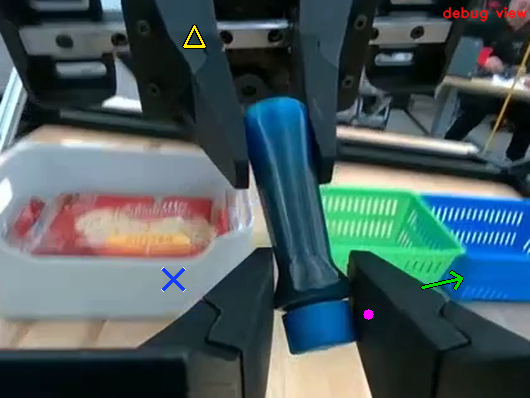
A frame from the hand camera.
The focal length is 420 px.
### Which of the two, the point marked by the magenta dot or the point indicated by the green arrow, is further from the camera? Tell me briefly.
the point indicated by the green arrow

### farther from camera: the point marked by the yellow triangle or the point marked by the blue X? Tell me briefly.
the point marked by the blue X

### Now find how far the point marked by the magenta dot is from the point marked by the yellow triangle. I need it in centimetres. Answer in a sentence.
It's about 10.1 centimeters.

